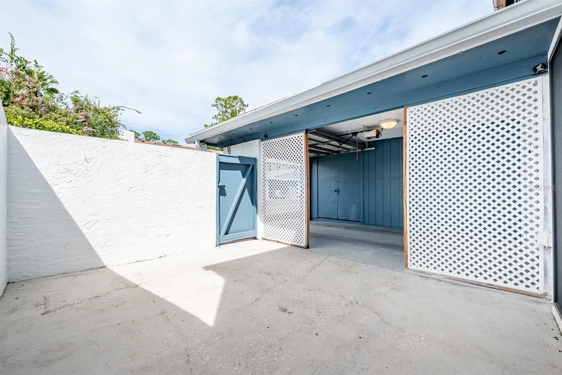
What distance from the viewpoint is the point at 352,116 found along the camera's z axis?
3.81 metres

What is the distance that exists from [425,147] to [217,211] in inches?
152

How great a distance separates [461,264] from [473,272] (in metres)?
0.13

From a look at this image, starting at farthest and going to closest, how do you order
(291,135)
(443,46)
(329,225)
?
(329,225) → (291,135) → (443,46)

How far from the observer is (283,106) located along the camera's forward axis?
3635 millimetres

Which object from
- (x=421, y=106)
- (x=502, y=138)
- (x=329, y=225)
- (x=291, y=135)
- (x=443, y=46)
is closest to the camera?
(x=443, y=46)

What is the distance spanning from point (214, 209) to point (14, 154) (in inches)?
110

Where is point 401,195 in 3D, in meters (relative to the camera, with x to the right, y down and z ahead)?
(3.80, 0.24, 6.62)

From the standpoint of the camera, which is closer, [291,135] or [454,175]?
[454,175]

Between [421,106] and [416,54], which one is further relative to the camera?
[421,106]

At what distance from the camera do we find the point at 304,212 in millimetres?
4367

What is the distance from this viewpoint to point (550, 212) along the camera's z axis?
219cm

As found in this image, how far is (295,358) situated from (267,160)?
409 centimetres

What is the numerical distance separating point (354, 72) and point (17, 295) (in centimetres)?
468

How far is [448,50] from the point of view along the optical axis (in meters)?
2.15

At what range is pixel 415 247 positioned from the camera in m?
3.04

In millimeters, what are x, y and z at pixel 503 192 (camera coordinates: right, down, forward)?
(2637, 59, 2496)

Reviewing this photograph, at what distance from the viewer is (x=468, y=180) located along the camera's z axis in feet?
8.83

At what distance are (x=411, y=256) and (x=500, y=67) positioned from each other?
8.38ft

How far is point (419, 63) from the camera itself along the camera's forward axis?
234 cm

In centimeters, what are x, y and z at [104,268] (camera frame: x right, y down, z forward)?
(-263, 121, 312)

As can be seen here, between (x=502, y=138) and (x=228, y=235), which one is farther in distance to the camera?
(x=228, y=235)

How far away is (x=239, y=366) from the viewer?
4.42 feet
